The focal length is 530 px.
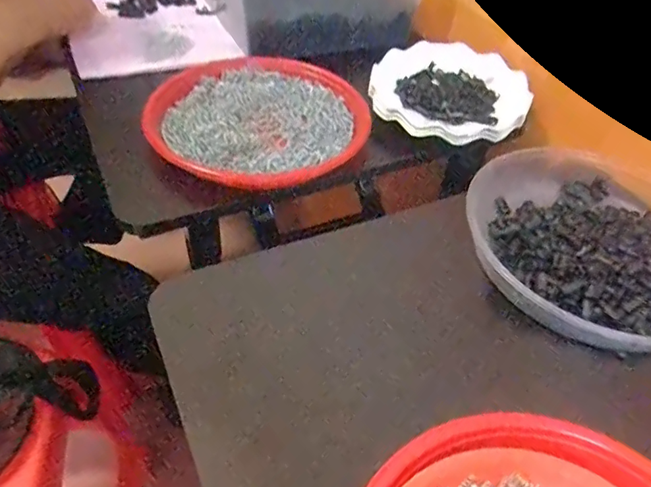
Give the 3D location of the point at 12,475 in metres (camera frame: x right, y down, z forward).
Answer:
(-0.356, 0.265, 0.601)

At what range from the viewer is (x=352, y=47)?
802mm

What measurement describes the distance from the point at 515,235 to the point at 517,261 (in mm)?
40

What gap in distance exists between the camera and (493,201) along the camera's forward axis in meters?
0.513

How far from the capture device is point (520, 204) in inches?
20.70

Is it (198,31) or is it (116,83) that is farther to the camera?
(198,31)

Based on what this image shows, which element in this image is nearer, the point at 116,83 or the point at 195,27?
the point at 116,83

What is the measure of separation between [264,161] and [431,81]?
24.8 cm

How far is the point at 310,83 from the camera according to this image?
66.2cm

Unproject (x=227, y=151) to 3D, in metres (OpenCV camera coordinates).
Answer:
(-0.103, -0.098, 0.556)

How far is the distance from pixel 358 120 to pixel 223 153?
0.521 feet

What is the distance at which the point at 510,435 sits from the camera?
1.100 feet

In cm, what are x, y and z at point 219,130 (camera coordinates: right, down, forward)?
(-11.6, -12.3, 57.3)

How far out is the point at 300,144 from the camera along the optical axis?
22.69 inches

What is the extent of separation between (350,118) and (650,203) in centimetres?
32.7

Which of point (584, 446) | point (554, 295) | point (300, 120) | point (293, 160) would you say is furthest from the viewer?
point (300, 120)

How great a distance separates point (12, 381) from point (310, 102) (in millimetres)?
493

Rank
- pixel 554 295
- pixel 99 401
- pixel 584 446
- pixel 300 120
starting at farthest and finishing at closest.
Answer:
pixel 99 401
pixel 300 120
pixel 554 295
pixel 584 446

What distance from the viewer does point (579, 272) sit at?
43.2cm

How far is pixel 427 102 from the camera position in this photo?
0.621 metres

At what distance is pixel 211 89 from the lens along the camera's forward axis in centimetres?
64.3

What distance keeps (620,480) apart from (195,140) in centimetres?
47.5

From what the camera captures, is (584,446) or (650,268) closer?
(584,446)
